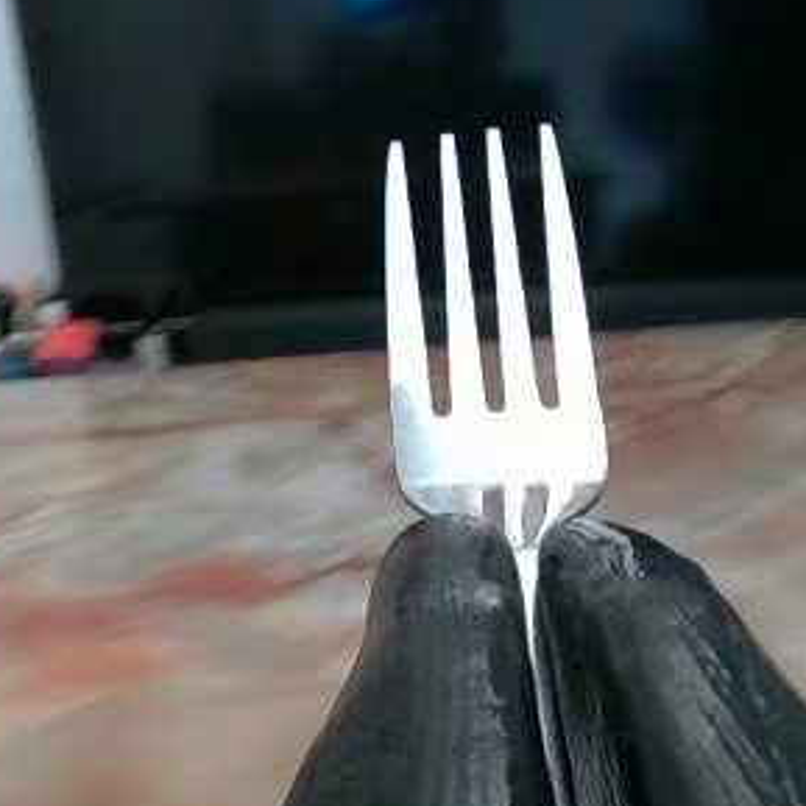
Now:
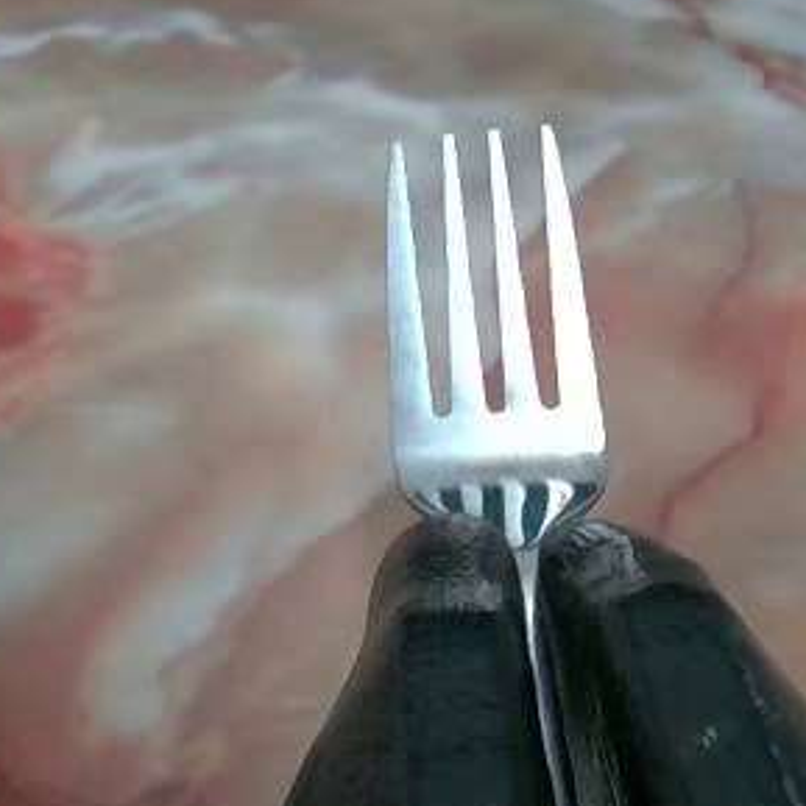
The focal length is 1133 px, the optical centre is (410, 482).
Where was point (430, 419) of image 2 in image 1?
moved
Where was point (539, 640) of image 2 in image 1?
on the gripper
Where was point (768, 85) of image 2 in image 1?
out of view
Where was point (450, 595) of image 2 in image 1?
on the gripper
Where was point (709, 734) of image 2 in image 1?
on the gripper
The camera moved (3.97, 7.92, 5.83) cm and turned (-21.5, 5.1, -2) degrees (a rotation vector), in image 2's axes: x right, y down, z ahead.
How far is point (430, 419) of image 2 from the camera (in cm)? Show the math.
Same point in image 1: it moved, so can't triangulate
Estimated depth ≈ 13.7 cm
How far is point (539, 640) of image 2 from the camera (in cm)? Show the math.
Same point in image 1: it moves with the camera, so can't triangulate
Estimated depth ≈ 9.5 cm
